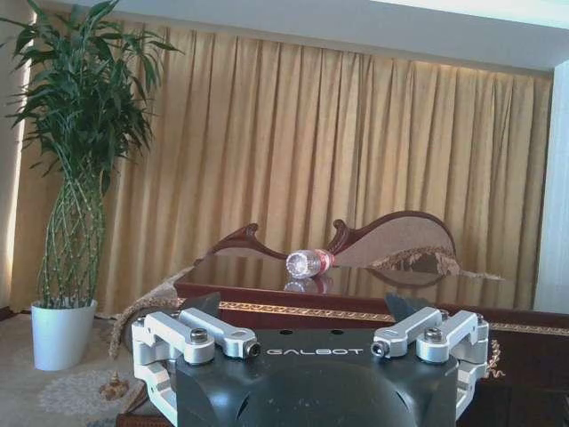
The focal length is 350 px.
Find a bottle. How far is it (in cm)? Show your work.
Pixel: (305, 264)
Opposite edges: (309, 250), (311, 276)
Apparent size = sqrt((311 - 309)^2 + (276 - 250)^2) = 26 px
Real size ≈ 5.7 cm
Depth = focal length * real size / apparent size = 350 * 5.7 / 26 = 76.7 cm
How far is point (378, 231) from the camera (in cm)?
229.6
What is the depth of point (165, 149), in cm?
271.6
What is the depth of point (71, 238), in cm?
198.2
